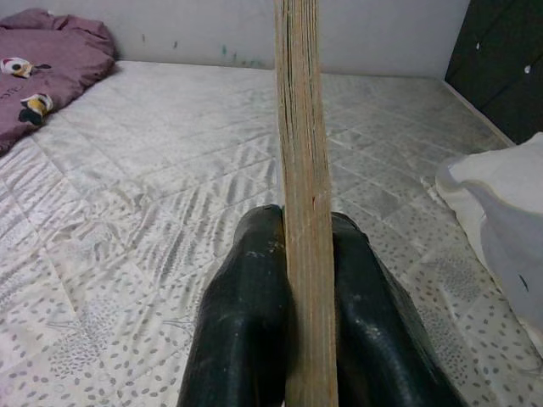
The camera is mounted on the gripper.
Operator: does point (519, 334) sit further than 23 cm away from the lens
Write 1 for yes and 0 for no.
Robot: 1
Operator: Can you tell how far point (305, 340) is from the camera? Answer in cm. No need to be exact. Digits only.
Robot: 6
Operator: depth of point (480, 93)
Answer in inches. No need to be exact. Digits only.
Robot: 42
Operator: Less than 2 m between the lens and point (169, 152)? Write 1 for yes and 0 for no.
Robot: 1
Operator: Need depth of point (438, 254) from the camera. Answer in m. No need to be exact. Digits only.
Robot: 0.58
